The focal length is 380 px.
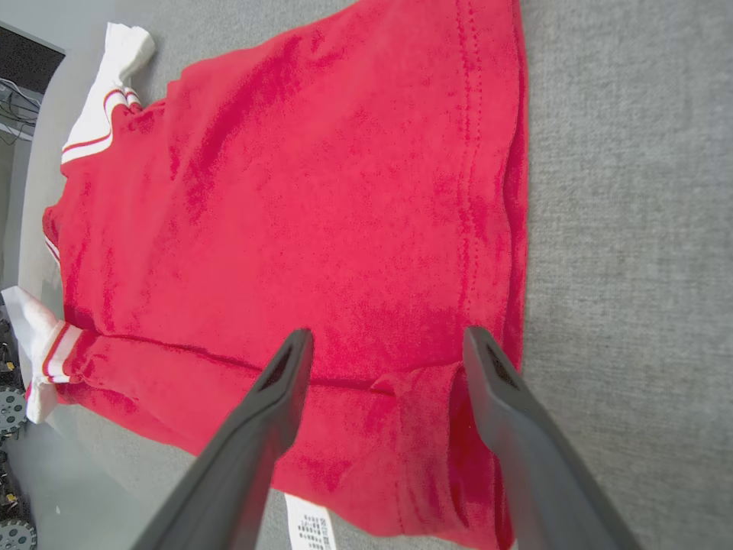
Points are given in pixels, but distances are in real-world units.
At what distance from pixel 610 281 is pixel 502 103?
6.4cm

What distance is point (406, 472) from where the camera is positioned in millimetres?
117

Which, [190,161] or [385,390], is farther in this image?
[190,161]

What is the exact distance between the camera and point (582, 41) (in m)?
0.112

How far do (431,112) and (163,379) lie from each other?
0.612 ft

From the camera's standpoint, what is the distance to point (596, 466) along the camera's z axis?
0.100 meters

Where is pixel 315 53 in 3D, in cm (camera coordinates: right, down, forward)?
(-2.2, -9.7, 16.6)

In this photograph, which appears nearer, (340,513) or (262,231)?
(340,513)

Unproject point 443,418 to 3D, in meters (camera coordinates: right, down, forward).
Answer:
(0.023, 0.043, 0.113)

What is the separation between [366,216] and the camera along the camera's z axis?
146 millimetres

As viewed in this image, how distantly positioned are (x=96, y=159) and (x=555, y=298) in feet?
1.144

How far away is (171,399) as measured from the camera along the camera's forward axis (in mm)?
197

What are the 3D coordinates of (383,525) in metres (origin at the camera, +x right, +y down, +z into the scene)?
(0.006, 0.084, 0.126)

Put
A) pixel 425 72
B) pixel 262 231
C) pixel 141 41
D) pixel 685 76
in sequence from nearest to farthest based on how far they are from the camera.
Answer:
pixel 685 76 → pixel 425 72 → pixel 262 231 → pixel 141 41

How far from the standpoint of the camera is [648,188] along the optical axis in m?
0.098

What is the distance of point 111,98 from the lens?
28.8 cm

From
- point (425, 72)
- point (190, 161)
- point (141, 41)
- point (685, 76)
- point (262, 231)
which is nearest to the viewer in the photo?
point (685, 76)

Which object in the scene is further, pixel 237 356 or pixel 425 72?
pixel 237 356

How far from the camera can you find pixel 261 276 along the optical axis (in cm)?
17.7

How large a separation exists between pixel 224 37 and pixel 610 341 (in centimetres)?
25.7

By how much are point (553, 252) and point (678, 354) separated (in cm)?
4.1

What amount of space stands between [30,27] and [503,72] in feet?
3.626

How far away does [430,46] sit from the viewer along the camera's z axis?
133 mm
